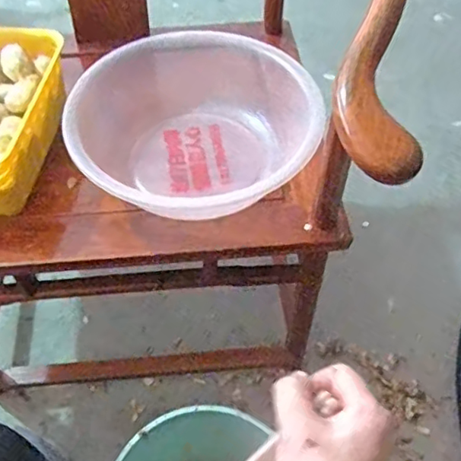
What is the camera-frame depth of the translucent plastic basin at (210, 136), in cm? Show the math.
Edge pixels: (62, 121), (327, 121)
Real size across the line of sight ≈ 33.4 cm
Size in the image = 327 - 62 = 265 px
Focal length ≈ 580 px
Distance from the camera = focal length · real size / size in the image = 580 · 33.4 / 265 = 73.1 cm
